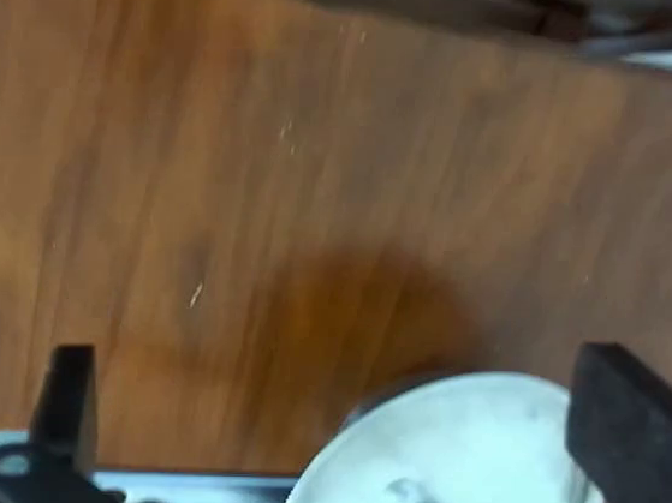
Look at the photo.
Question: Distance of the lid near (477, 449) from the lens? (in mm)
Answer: 467 mm

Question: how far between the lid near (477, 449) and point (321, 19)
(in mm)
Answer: 244 mm

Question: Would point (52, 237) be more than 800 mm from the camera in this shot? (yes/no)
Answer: No

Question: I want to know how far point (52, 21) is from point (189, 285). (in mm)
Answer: 172 mm

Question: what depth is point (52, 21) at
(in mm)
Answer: 463 mm

